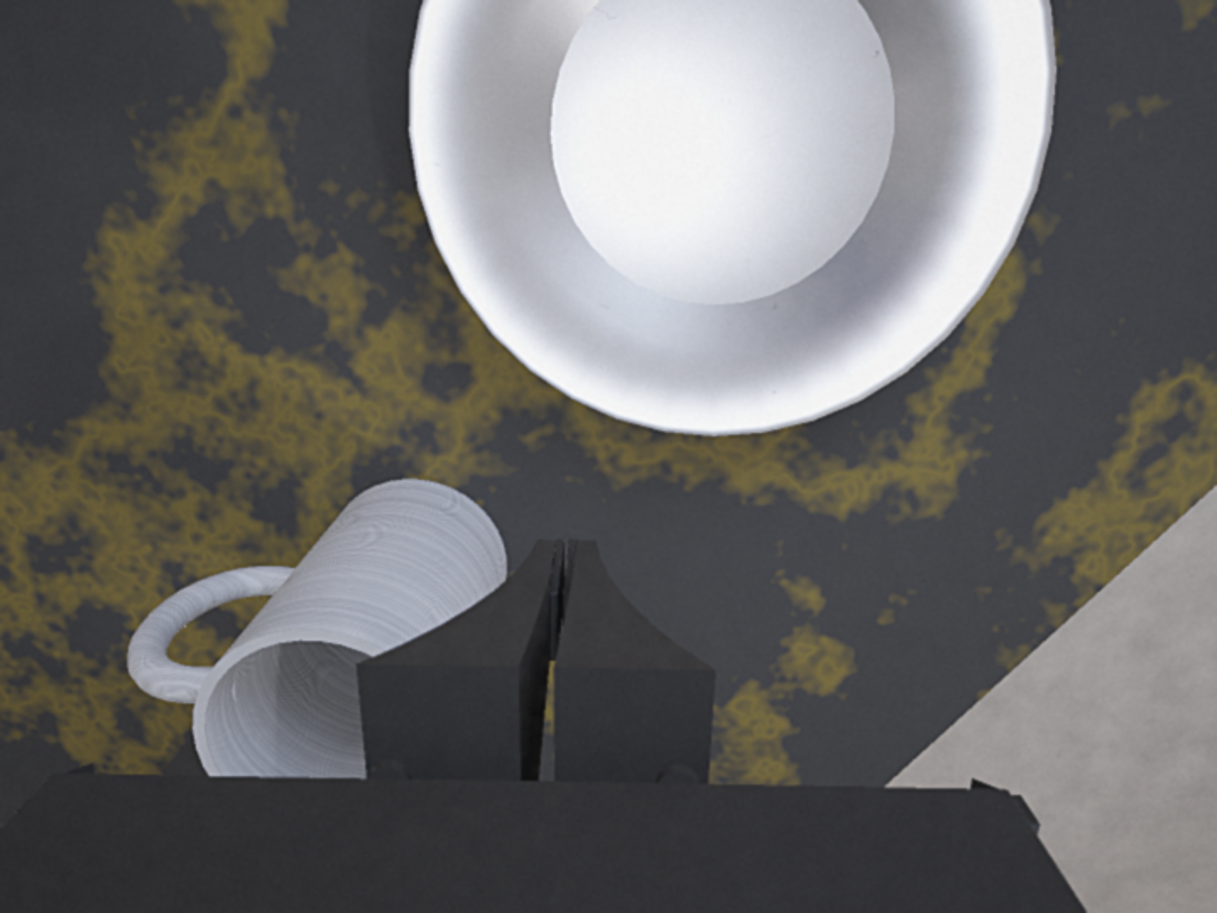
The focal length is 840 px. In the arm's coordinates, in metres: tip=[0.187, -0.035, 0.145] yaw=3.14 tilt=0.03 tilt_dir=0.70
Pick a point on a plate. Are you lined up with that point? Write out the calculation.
Plate: at (727, 188)
Where the gripper would land: (592, 408)
Error right in the picture ≈ 0.042 m
Error up in the picture ≈ 0.073 m
Picture right, in the arm's axes = (cos(yaw), sin(yaw)) = (cos(3.14), sin(3.14)) = (-1.000, 0.002)
Picture up, in the arm's axes = (-sin(yaw), cos(yaw)) = (-0.002, -1.000)
Move = error right × picture right + error up × picture up = 0.042 × (-1.000, 0.002) + 0.073 × (-0.002, -1.000) = (-0.042, -0.073) m
New position = tip + move = (0.187, -0.035) + (-0.042, -0.073) = (0.145, -0.108) m
Length of the move = √((-0.042)² + (-0.073)²) = 0.084 m
Lined up (within 0.02 m)? 0.084 ≥ 0.02, so no
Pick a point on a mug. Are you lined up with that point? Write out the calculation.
Mug: at (338, 595)
Where the gripper would land: (592, 408)
Error right in the picture ≈ -0.063 m
Error up in the picture ≈ -0.028 m
Picture right, in the arm's axes = (cos(yaw), sin(yaw)) = (cos(3.14), sin(3.14)) = (-1.000, 0.002)
Picture up, in the arm's axes = (-sin(yaw), cos(yaw)) = (-0.002, -1.000)
Move = error right × picture right + error up × picture up = -0.063 × (-1.000, 0.002) + (-0.028) × (-0.002, -1.000) = (0.063, 0.028) m
New position = tip + move = (0.187, -0.035) + (0.063, 0.028) = (0.250, -0.007) m
Length of the move = √(0.063² + 0.028²) = 0.069 m
Lined up (within 0.02 m)? 0.069 ≥ 0.02, so no
